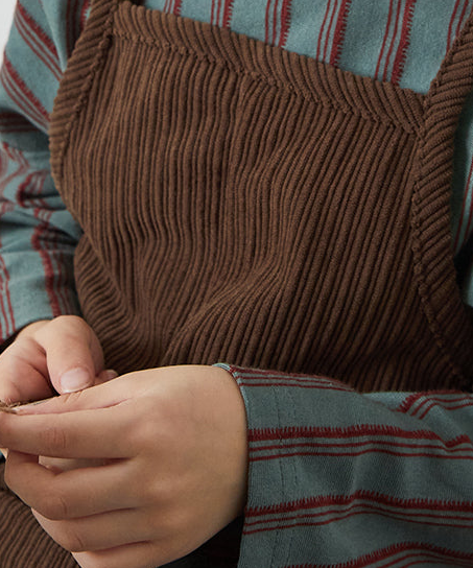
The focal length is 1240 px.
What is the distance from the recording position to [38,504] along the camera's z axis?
22.3 inches

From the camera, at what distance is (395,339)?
0.69 metres

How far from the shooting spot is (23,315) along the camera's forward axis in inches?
30.1

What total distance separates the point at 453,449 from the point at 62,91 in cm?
32

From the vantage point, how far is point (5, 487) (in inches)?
29.6

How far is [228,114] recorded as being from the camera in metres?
0.70

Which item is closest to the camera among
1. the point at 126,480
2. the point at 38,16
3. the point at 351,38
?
the point at 126,480

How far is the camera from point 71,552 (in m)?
0.64

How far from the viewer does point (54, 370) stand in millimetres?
675

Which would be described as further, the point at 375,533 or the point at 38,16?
the point at 38,16

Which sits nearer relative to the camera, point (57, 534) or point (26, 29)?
point (57, 534)

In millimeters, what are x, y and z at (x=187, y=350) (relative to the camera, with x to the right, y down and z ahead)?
(-28, 37, 707)

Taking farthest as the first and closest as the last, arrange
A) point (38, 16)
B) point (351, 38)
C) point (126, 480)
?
point (38, 16), point (351, 38), point (126, 480)

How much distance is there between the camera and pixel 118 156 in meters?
0.74

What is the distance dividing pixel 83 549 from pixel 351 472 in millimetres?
132

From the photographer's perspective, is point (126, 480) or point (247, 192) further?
point (247, 192)

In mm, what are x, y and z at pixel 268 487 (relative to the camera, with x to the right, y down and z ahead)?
(15, 93, 586)

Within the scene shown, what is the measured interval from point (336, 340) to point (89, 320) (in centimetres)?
18

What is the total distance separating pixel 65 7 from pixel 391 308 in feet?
0.94

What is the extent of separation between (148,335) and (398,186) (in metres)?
0.19

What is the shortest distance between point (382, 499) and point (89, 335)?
0.69 ft

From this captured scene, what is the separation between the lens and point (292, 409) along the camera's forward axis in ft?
1.96

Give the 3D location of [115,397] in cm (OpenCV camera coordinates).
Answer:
(-6, 5, 57)
